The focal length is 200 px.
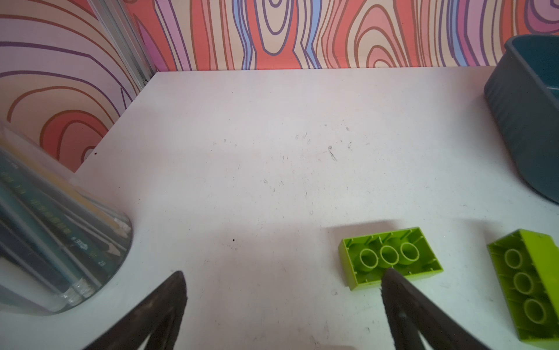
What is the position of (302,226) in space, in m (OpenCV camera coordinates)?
(0.020, 0.048, 0.184)

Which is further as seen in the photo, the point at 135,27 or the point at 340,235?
the point at 135,27

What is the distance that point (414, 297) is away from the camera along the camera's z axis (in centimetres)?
7.4

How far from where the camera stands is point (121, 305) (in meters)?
0.151

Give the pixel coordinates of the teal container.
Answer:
[526, 121]

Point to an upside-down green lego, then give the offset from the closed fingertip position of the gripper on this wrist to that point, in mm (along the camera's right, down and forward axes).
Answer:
(390, 258), offset (85, 11, 56)

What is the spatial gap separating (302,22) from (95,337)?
0.454m

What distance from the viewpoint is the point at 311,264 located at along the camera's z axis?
0.164m

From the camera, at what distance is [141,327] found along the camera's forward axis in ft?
0.216

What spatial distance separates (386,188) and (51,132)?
1.398 ft

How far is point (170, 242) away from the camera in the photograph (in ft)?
0.588

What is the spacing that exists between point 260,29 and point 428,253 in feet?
1.315

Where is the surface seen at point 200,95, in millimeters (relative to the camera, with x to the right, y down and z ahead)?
(-135, -118, 326)

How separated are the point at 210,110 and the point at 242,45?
0.548 ft

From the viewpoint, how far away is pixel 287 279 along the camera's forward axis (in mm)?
158

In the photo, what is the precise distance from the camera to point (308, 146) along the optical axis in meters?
0.247

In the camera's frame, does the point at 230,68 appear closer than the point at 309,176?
No

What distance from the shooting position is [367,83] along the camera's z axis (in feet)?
1.095

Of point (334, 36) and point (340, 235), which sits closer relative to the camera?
point (340, 235)
